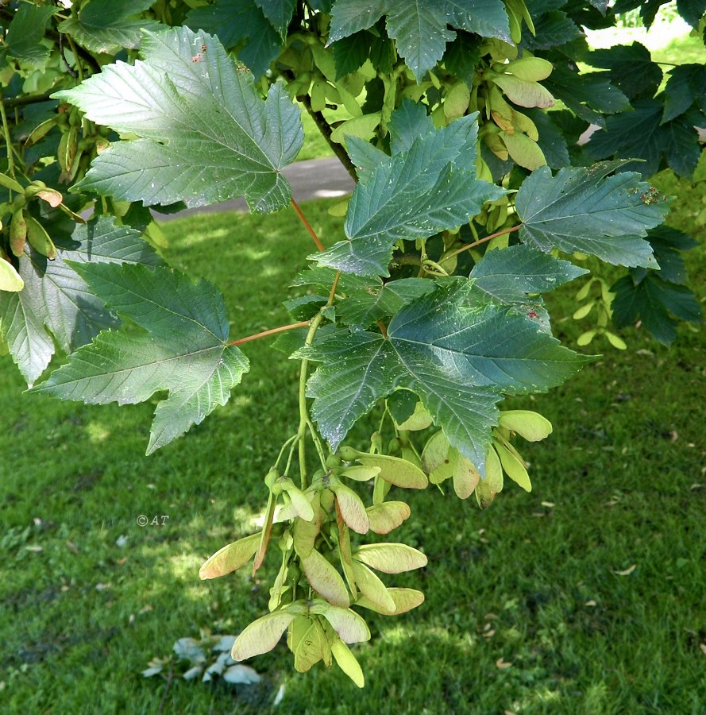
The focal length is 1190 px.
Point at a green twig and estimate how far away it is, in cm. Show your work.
Location: (303, 402)
Edge pixels: (302, 489), (318, 313)
Size in the image = √((318 - 302)² + (489 - 313)²) = 177 px
Actual size ≈ 8.1 cm
Distance = focal length · actual size / size in the image = 1190 · 8.1 / 177 = 54.5 cm
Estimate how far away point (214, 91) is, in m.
0.590
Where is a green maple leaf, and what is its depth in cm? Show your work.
Location: (438, 365)
Edge pixels: (310, 380), (588, 358)
Size in the image = √((588 - 310)² + (380 - 358)²) = 279 px
Actual size ≈ 12.2 cm
Distance = focal length · actual size / size in the image = 1190 · 12.2 / 279 = 52.0 cm
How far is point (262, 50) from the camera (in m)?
0.798
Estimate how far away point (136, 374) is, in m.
0.551
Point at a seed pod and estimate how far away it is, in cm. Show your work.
Location: (17, 233)
Edge pixels: (17, 257), (18, 208)
Size in the image = √((18 - 17)² + (257 - 208)²) = 49 px
Actual size ≈ 2.7 cm
Distance = focal length · actual size / size in the image = 1190 · 2.7 / 49 = 65.6 cm
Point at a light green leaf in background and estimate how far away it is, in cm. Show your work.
Location: (189, 127)
Edge pixels: (58, 94), (294, 156)
Size in the image = √((294 - 58)² + (156 - 94)²) = 244 px
Actual size ≈ 11.9 cm
Distance = focal length · actual size / size in the image = 1190 · 11.9 / 244 = 58.0 cm
